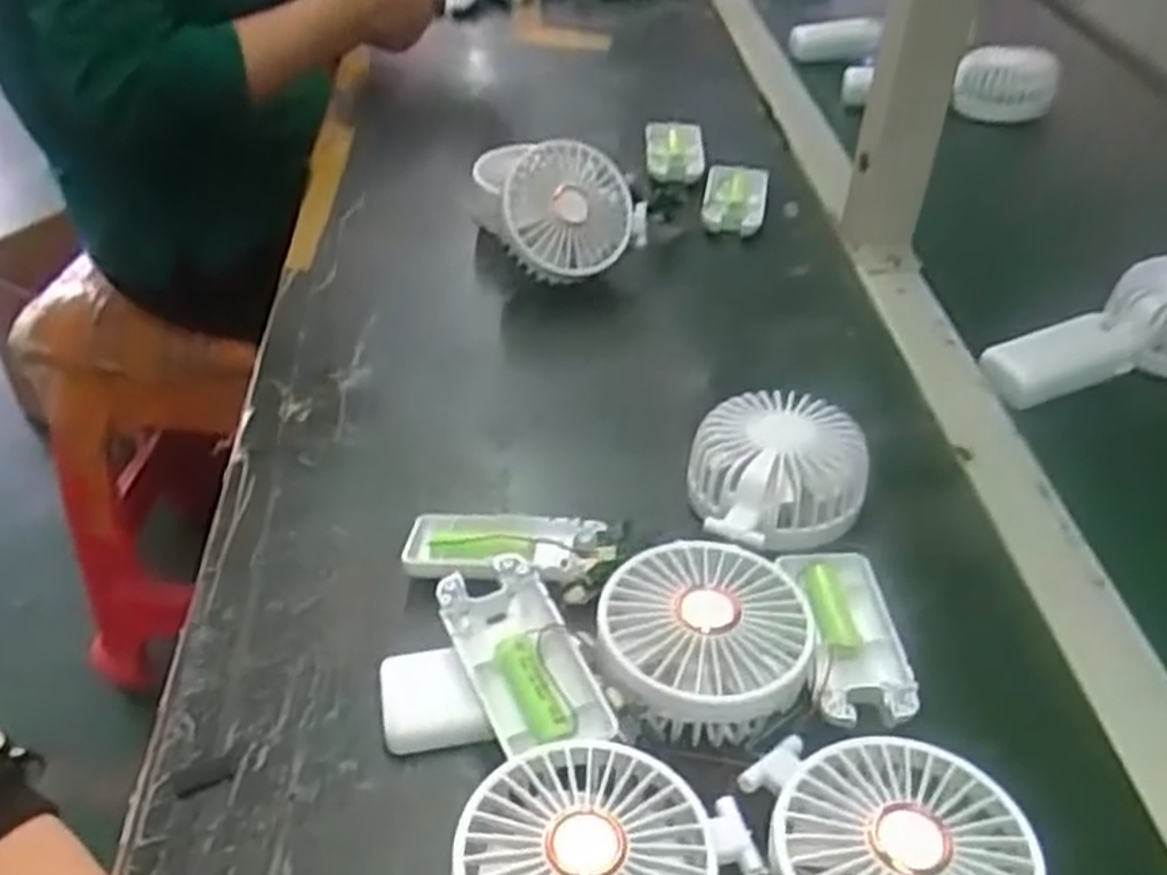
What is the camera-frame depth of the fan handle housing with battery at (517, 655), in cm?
41.7
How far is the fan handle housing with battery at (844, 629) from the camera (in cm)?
45.3
